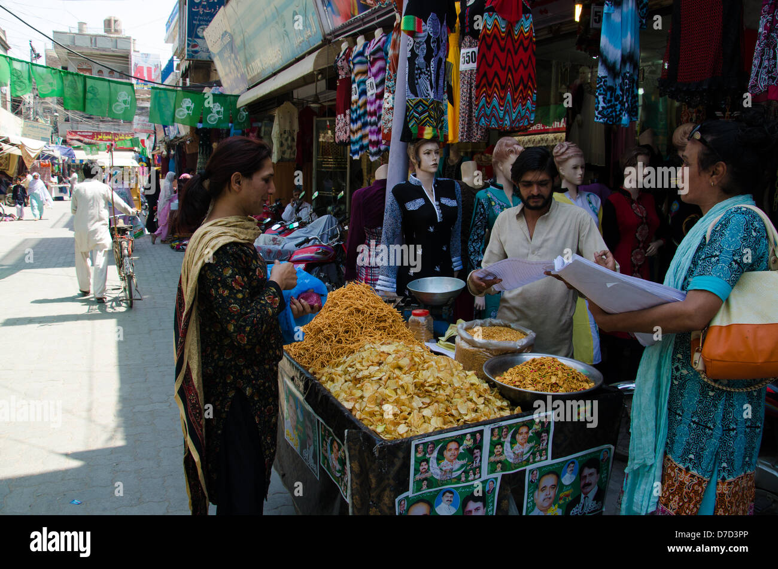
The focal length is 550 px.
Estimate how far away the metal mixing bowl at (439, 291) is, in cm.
338.9
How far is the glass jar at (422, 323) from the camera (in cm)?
335.9
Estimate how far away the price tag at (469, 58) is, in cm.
459.4
